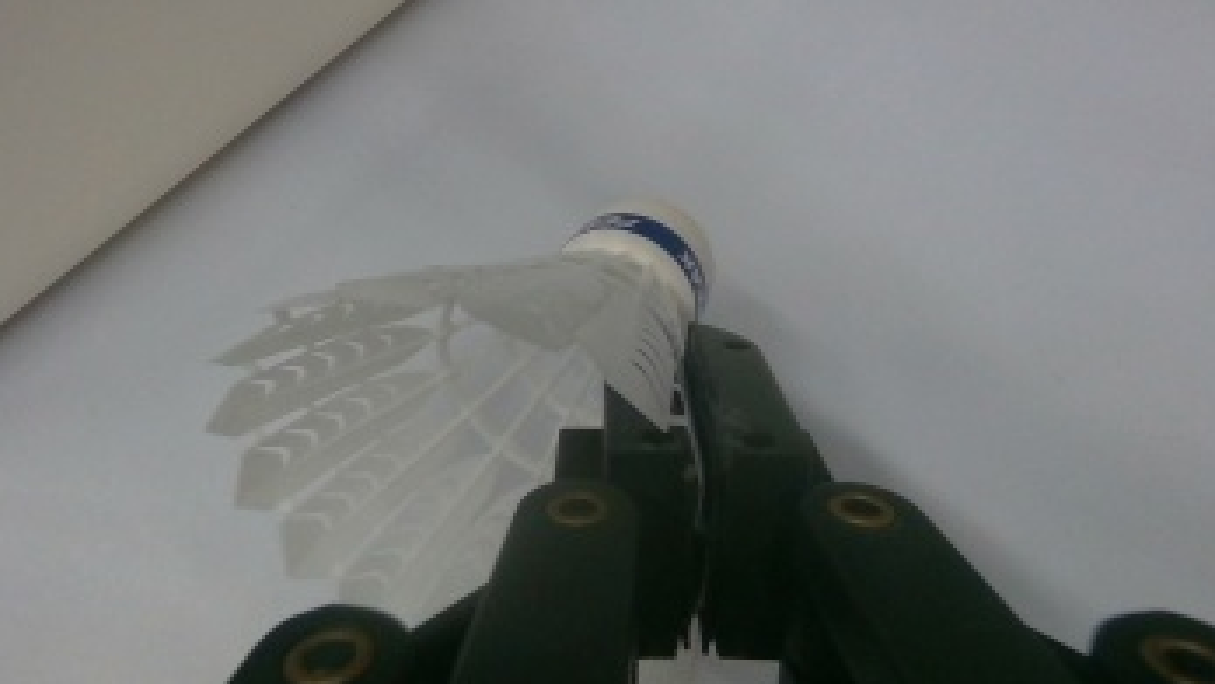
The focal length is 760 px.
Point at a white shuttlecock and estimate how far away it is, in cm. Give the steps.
Location: (427, 371)
Opposite edges: (283, 529), (660, 202)
Span in the image = √((660 - 283)² + (529 - 202)²) = 499 px
Real span ≈ 10.3 cm
Distance = focal length × real span / span in the image = 760 × 10.3 / 499 = 15.7 cm
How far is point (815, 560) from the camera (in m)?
0.067
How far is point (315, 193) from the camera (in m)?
0.195
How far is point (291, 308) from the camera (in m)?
0.179
